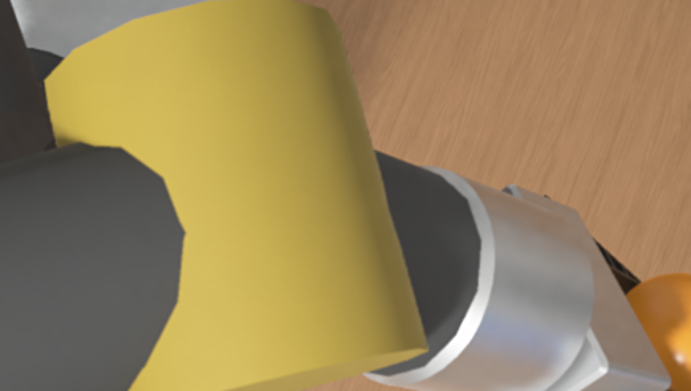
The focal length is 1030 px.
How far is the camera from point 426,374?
324 mm

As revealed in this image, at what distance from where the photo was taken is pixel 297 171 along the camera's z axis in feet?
0.846

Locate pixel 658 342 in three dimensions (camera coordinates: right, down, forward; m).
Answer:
(0.127, 0.060, 0.429)

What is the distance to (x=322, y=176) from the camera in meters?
0.261

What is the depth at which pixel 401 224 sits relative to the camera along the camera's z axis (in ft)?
0.965

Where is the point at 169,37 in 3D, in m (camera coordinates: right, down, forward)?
(-0.045, -0.040, 0.260)

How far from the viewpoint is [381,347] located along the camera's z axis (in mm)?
254

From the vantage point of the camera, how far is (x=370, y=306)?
25.7cm

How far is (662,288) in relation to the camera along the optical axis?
1.449 feet

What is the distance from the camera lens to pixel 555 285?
33.7cm

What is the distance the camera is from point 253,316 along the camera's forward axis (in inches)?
9.62
